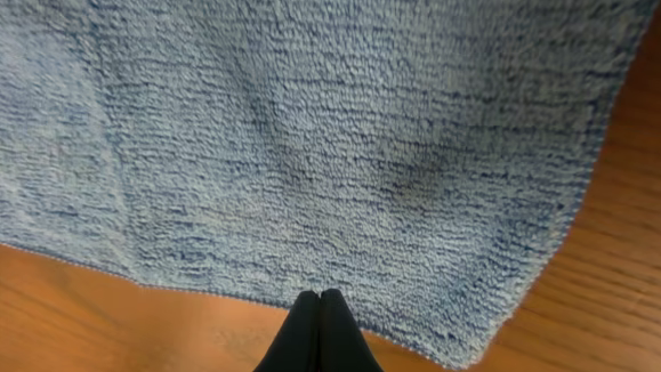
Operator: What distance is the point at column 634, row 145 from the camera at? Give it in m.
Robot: approximately 0.100 meters
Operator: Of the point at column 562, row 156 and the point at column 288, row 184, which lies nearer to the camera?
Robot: the point at column 562, row 156
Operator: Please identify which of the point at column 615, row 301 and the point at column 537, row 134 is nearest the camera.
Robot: the point at column 537, row 134
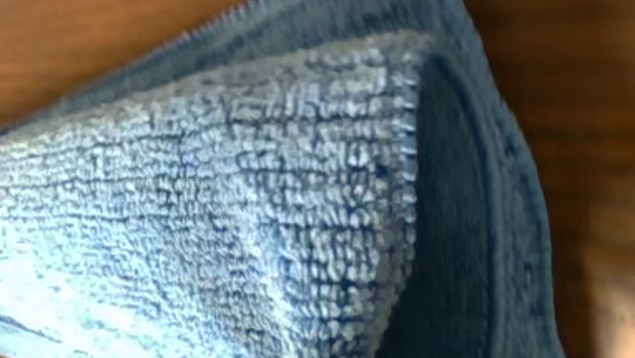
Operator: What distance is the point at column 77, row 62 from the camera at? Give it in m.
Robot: approximately 0.183 meters
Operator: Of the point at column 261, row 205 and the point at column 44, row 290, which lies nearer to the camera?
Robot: the point at column 261, row 205
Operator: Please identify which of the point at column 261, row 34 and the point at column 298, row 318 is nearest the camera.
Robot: the point at column 298, row 318
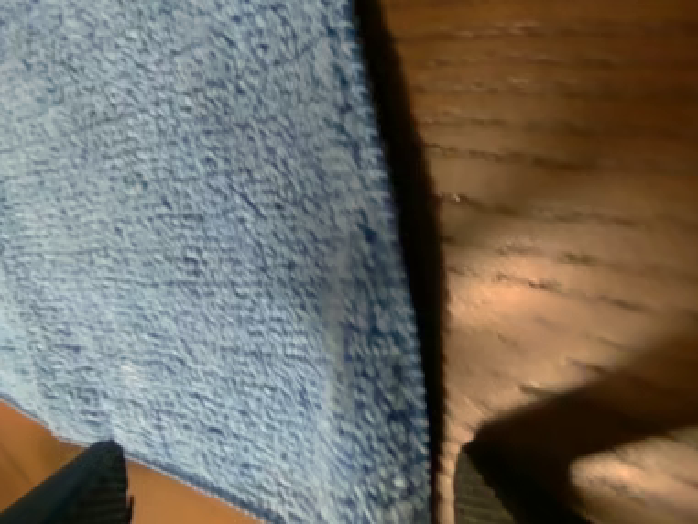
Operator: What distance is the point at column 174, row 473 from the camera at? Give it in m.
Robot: approximately 0.157 meters
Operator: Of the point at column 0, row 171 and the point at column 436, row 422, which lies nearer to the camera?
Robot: the point at column 436, row 422
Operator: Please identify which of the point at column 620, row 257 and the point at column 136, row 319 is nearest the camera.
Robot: the point at column 620, row 257
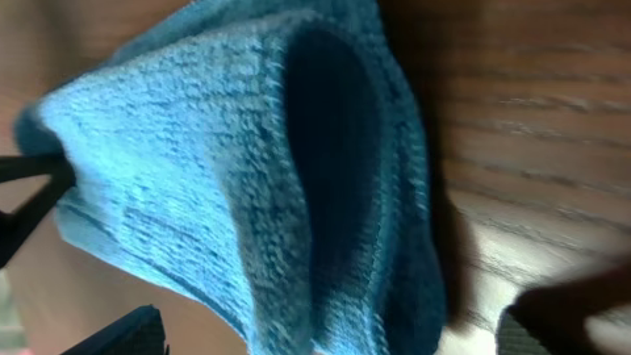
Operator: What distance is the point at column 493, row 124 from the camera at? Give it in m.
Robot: approximately 0.086 meters
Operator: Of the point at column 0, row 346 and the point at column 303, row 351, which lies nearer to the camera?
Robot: the point at column 303, row 351
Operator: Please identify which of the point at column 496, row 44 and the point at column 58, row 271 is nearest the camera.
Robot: the point at column 496, row 44
